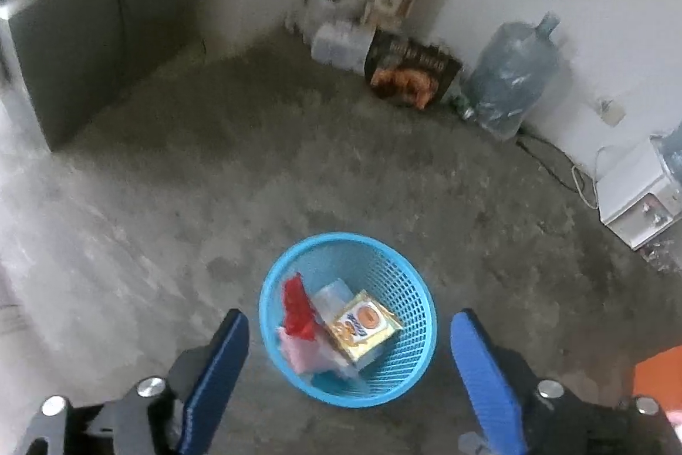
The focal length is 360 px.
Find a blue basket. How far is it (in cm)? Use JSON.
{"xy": [360, 260], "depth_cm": 57.2}
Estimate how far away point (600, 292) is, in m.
1.000
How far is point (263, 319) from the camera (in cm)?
43.8
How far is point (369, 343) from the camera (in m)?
0.538
